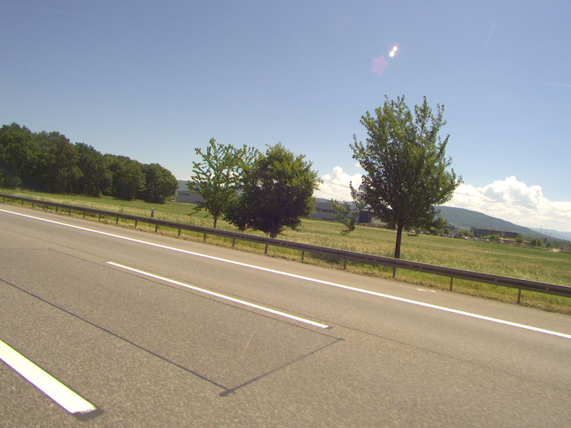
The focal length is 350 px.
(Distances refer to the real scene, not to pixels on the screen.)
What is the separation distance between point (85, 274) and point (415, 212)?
48.7 ft

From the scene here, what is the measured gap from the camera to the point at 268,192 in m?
21.9

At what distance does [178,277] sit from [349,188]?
13492mm

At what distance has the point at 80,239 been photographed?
501 inches

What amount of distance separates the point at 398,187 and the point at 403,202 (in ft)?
2.79

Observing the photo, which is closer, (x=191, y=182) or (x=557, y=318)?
(x=557, y=318)

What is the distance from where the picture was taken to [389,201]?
714 inches

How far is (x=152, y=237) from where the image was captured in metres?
17.4

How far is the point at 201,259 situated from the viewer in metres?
11.3

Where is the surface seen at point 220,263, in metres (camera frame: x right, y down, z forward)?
(-2.01, 1.48, 11.04)

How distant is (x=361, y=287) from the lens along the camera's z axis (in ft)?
31.7

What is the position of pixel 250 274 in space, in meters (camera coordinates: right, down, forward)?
(-0.95, 1.57, 9.56)

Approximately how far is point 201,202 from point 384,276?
16295mm

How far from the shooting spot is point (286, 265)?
12663 mm

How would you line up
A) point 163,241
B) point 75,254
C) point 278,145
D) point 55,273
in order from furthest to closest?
1. point 278,145
2. point 163,241
3. point 75,254
4. point 55,273

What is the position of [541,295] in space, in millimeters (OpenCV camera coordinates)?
(8759, 2670, 11605)

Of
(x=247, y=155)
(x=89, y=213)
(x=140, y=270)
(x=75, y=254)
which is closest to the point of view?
(x=140, y=270)

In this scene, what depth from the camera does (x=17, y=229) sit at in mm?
13179

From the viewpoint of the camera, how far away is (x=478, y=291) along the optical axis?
12317 mm

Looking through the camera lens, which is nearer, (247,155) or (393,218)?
(393,218)

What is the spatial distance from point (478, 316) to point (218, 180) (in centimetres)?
1988

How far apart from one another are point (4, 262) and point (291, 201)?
1792 cm
